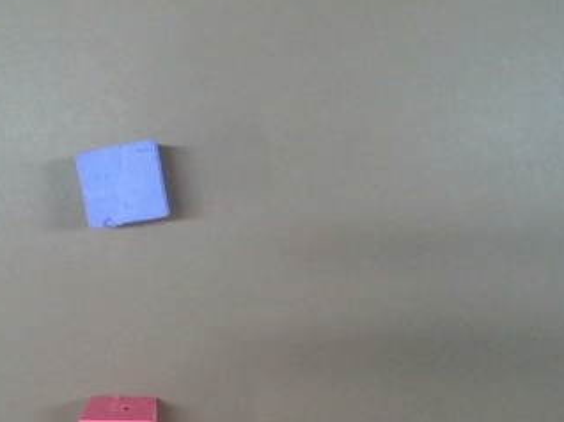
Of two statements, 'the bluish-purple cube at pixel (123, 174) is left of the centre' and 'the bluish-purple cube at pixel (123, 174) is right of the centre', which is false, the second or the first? the second
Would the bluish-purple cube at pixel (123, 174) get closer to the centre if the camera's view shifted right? no
